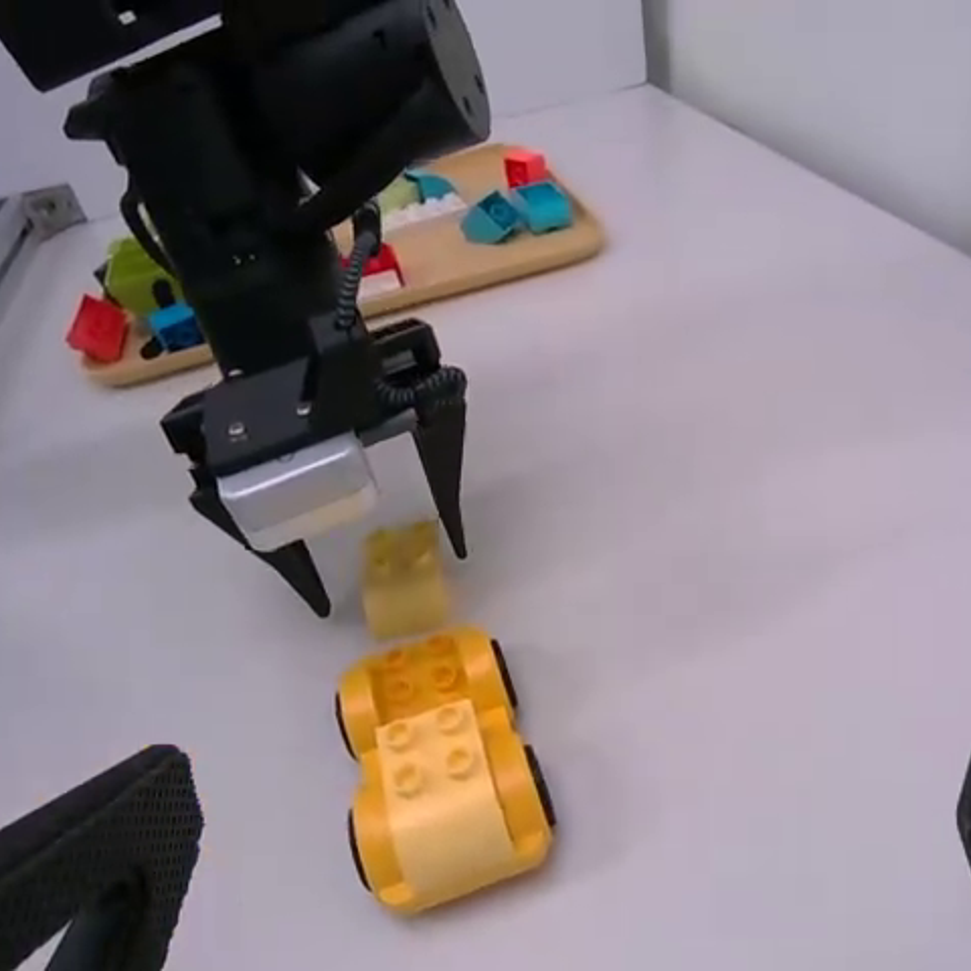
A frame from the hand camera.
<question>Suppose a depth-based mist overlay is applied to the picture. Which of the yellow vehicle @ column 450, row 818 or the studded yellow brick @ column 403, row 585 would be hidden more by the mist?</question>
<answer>the studded yellow brick</answer>
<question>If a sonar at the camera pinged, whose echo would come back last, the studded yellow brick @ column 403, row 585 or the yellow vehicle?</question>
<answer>the studded yellow brick</answer>
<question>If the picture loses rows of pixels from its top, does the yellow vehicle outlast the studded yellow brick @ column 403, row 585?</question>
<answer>yes</answer>
